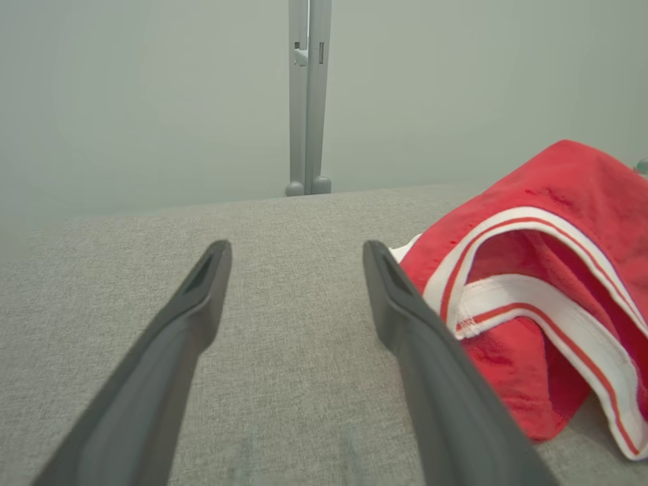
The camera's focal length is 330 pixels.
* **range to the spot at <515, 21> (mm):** 634
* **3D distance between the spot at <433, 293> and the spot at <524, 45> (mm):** 738
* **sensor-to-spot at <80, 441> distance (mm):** 48
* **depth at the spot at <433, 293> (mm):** 168
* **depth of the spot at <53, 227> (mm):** 302
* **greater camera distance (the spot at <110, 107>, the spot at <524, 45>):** spot at <524, 45>
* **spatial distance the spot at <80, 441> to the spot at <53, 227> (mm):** 349
